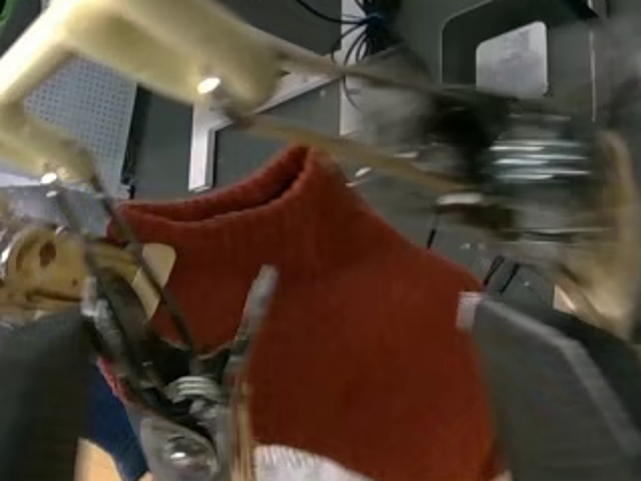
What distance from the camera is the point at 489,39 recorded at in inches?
44.84

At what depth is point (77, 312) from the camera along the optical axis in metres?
0.099

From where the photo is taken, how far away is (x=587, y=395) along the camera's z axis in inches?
3.11

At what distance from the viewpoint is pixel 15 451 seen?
70mm

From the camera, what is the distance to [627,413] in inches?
2.98

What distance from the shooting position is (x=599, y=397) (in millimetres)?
78

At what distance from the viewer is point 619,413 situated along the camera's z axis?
7.6 centimetres

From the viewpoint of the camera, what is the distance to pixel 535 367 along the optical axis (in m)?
0.090
